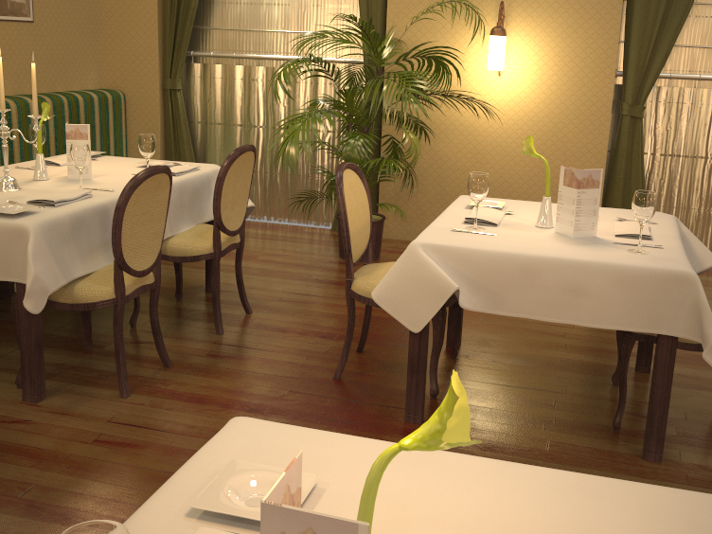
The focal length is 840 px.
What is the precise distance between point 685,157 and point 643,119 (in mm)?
397

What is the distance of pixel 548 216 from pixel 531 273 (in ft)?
1.67

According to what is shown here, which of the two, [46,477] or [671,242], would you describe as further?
[671,242]

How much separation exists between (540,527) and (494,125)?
5.01m

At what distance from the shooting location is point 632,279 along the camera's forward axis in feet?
9.71

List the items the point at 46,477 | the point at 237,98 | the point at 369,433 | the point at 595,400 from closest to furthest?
the point at 46,477 < the point at 369,433 < the point at 595,400 < the point at 237,98

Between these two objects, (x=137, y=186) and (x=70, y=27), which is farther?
(x=70, y=27)

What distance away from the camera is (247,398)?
3.57 metres

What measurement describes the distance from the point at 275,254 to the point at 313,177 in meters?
1.07

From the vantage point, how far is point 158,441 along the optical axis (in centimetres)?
316

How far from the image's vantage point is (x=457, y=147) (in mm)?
6184

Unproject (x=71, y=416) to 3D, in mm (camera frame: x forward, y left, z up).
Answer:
(3344, 1122, -587)

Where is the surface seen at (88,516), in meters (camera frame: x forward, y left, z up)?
(2.67, 0.84, -0.78)

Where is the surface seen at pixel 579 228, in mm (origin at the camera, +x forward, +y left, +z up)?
(3327, -890, 153)

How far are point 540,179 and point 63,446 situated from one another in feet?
13.2

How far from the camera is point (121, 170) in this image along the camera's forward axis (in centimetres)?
450

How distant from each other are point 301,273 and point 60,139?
83.3 inches

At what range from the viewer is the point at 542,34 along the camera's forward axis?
582 cm

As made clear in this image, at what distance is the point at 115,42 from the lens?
22.2ft

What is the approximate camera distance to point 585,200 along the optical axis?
3302mm

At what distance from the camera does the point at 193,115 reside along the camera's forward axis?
272 inches

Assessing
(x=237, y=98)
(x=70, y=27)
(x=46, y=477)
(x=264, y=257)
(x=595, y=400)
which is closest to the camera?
(x=46, y=477)
